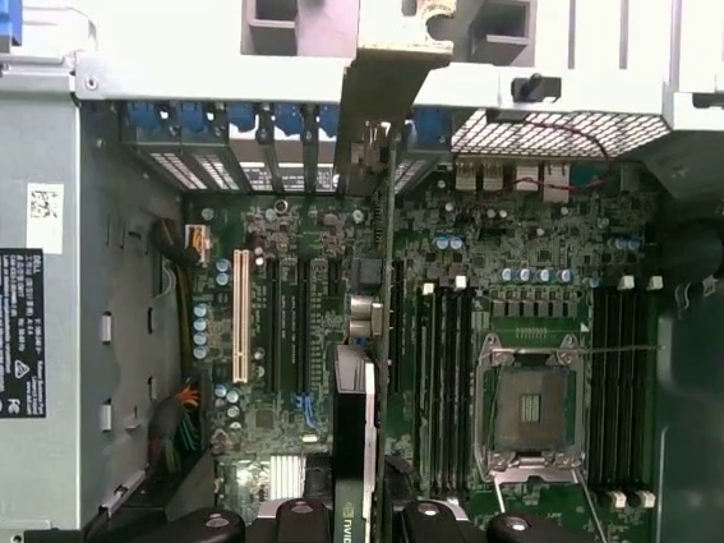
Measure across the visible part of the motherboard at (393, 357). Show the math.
Actual span ≈ 31.7 cm
Edges: (193, 353), (653, 364)
Span in pixels = sqrt((653 - 193)^2 + (364 - 353)^2) = 460 px
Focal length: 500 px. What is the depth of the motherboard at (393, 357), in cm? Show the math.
Depth = focal length * actual span / span in pixels = 500 * 31.7 / 460 = 34.5 cm
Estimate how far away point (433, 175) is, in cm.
33.7
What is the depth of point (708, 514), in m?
0.304
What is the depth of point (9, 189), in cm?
18.7
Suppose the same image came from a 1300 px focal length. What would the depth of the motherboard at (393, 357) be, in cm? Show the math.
Depth = focal length * actual span / span in pixels = 1300 * 31.7 / 460 = 89.6 cm
